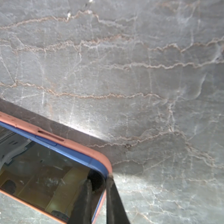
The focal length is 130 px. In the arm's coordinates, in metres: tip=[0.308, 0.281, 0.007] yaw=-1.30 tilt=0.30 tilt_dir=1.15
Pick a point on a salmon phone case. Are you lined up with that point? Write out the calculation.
Salmon phone case: at (18, 121)
Where the gripper would land: (97, 181)
Gap right in the image ≈ -0.067 m
Gap up in the image ≈ 0.036 m
Image right, in the arm's axes = (cos(yaw), sin(yaw)) = (cos(-1.30), sin(-1.30)) = (0.267, -0.964)
Image up, in the arm's axes = (-sin(yaw), cos(yaw)) = (0.964, 0.267)
Move = gap right · image right + gap up · image up = -0.067 · (0.267, -0.964) + 0.036 · (0.964, 0.267) = (0.017, 0.074) m
Target = tip + move = (0.308, 0.281) + (0.017, 0.074) = (0.325, 0.355) m
Length of the move = √(0.017² + 0.074²) = 0.076 m
Lined up (within 0.02 m)? 0.076 ≥ 0.02, so no
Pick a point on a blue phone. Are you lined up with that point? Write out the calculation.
Blue phone: at (27, 160)
Where the gripper would land: (97, 181)
Gap right in the image ≈ -0.065 m
Gap up in the image ≈ 0.002 m
Image right, in the arm's axes = (cos(yaw), sin(yaw)) = (cos(-1.30), sin(-1.30)) = (0.267, -0.964)
Image up, in the arm's axes = (-sin(yaw), cos(yaw)) = (0.964, 0.267)
Move = gap right · image right + gap up · image up = -0.065 · (0.267, -0.964) + 0.002 · (0.964, 0.267) = (-0.015, 0.063) m
Target = tip + move = (0.308, 0.281) + (-0.015, 0.063) = (0.293, 0.344) m
Length of the move = √((-0.015)² + 0.063²) = 0.065 m
Lined up (within 0.02 m)? 0.065 ≥ 0.02, so no
